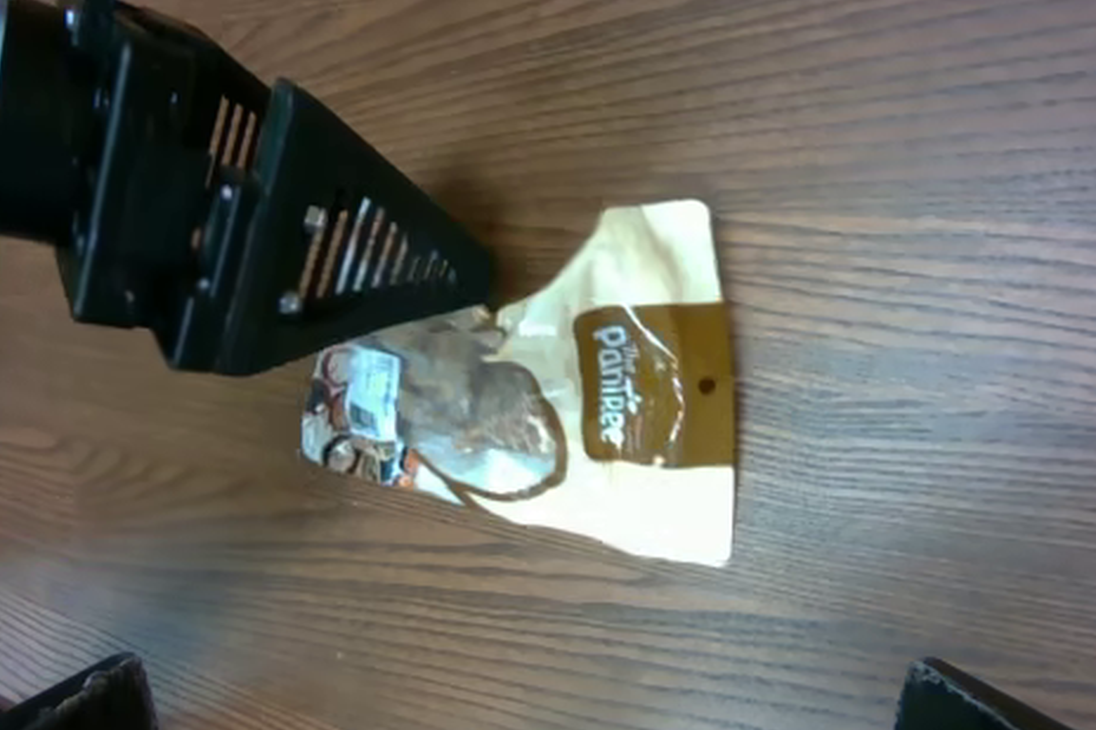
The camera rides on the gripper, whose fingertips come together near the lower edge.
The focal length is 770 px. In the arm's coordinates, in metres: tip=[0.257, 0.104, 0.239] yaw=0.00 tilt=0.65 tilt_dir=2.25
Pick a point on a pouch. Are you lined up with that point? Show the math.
Pouch: pixel (598, 398)
Where the gripper would land if lowered vertically: (778, 534)
Offset right in the image: about -0.070 m
Offset up in the image: about 0.057 m
Image right, in the arm's axes = (cos(yaw), sin(yaw)) = (cos(0.00), sin(0.00)) = (1.000, 0.000)
Image up, in the arm's axes = (-sin(yaw), cos(yaw)) = (0.000, 1.000)
Move = offset right * image right + offset up * image up = -0.070 * (1.000, 0.000) + 0.057 * (0.000, 1.000) = (-0.070, 0.057) m
New position = tip + move = (0.257, 0.104) + (-0.070, 0.057) = (0.187, 0.161) m
Length of the move = sqrt((-0.070)^2 + 0.057^2) = 0.090 m
Lined up (within 0.02 m)? 0.090 >= 0.02, so no
